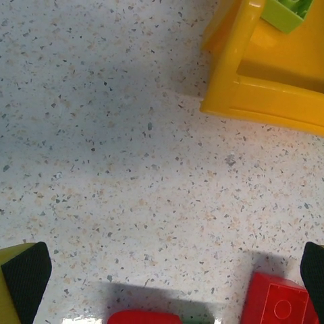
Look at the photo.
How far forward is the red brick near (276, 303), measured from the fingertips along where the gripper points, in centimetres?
It's 4.5 centimetres.
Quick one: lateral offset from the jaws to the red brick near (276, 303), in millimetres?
Around 68 millimetres right.
